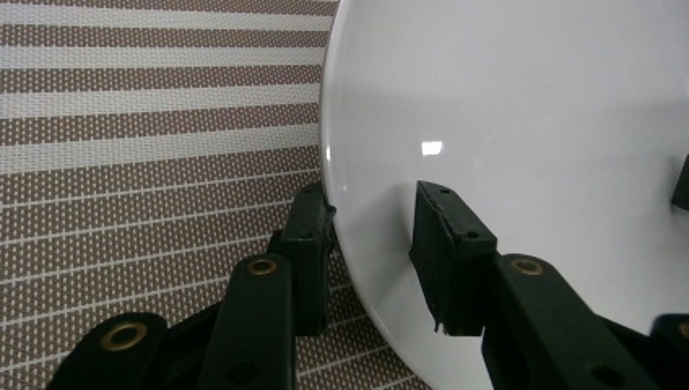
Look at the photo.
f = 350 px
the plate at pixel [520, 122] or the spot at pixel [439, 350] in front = spot at pixel [439, 350]
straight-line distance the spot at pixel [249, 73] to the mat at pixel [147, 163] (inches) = 2.4
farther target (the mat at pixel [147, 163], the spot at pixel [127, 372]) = mat at pixel [147, 163]
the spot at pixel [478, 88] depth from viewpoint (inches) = 5.1
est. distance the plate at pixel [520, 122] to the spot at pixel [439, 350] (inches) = 3.7
